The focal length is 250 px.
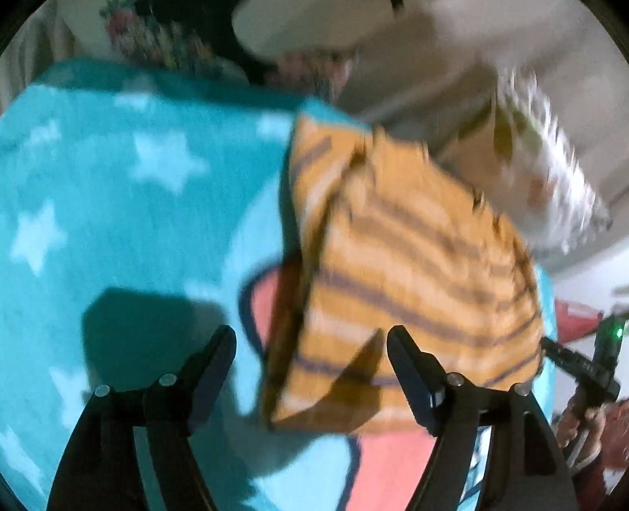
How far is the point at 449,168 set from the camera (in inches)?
11.94

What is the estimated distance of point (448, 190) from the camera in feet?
0.871

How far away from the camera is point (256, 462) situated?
0.096 meters

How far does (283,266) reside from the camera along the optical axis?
0.483ft

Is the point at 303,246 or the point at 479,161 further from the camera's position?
the point at 479,161

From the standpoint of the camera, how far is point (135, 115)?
0.131 m

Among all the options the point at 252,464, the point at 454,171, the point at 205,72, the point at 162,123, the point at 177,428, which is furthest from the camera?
the point at 454,171

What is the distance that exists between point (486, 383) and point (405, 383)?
16.7 centimetres

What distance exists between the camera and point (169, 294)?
0.366 feet

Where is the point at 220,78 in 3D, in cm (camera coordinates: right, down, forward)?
(-8.5, -16.3, 17.4)

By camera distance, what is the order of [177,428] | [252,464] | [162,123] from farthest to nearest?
[162,123]
[252,464]
[177,428]

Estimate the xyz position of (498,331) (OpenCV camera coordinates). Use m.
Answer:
(0.194, 0.078, 0.202)

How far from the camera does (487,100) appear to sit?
200mm

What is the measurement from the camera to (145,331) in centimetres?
9.9

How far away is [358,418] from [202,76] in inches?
11.43

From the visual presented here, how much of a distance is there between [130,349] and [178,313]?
0.033 meters

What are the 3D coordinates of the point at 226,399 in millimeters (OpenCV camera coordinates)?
(-44, 72, 106)

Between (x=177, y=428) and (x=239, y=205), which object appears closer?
(x=177, y=428)

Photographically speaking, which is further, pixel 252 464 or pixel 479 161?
pixel 479 161

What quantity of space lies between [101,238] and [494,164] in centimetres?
40.7

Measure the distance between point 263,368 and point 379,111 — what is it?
1.041 ft

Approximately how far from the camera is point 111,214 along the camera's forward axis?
0.108 m

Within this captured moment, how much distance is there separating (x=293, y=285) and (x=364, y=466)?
131 millimetres
